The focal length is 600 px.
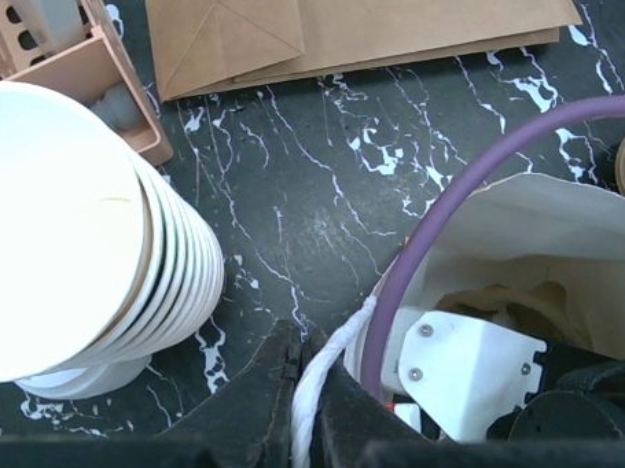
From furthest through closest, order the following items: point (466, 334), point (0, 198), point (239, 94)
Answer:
point (239, 94) → point (466, 334) → point (0, 198)

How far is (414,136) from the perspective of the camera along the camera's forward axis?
46.1 centimetres

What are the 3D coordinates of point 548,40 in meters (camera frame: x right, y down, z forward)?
(0.177, -0.145, 0.450)

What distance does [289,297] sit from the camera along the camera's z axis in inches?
17.54

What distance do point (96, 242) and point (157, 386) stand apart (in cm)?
29.2

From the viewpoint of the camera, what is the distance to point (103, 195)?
175 mm

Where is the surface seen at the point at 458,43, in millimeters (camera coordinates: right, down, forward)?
(103, -135, 427)

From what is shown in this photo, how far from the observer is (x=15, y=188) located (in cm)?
18.3

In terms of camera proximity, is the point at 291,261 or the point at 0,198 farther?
the point at 291,261

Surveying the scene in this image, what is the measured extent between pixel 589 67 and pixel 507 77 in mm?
65

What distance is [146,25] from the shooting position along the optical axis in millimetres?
469

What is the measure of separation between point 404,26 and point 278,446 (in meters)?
0.400

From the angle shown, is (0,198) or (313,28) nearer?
(0,198)

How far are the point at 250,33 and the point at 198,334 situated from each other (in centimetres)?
22.0

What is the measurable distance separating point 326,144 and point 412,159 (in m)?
0.067

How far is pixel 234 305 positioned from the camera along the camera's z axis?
0.445m

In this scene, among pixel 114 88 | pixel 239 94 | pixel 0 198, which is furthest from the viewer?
pixel 239 94

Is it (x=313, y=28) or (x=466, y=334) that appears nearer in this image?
(x=466, y=334)

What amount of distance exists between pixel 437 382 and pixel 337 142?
0.826 ft

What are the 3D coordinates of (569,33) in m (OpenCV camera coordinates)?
(0.201, -0.157, 0.471)

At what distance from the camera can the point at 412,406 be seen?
251 mm

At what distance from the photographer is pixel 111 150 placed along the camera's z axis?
176 mm

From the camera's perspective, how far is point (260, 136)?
0.460 m
